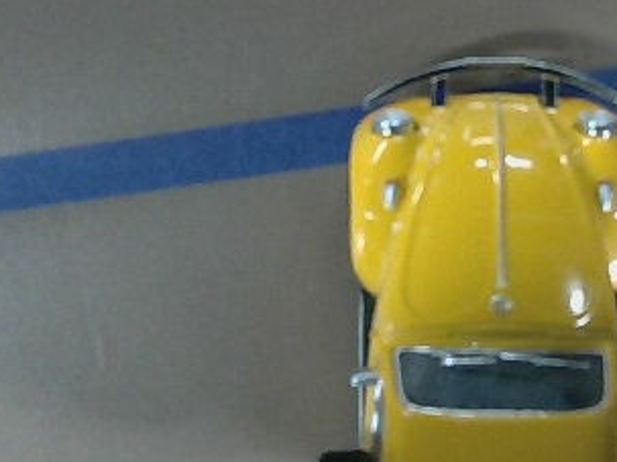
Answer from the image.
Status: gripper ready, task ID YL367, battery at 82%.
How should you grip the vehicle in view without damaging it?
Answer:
Grip it gently by the sides of its solid body, avoiding the thin bumper and side mirror.
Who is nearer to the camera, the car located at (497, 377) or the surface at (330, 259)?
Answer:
the car located at (497, 377)
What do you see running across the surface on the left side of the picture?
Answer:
A strip of blue tape
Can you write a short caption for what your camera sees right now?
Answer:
A shiny yellow toy car sits over a strip of blue tape on a grayish-brown surface.
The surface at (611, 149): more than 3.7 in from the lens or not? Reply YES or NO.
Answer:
YES
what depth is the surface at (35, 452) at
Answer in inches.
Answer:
about 7.5 in
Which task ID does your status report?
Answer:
YL367
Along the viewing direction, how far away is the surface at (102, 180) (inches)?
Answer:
about 7.0 in
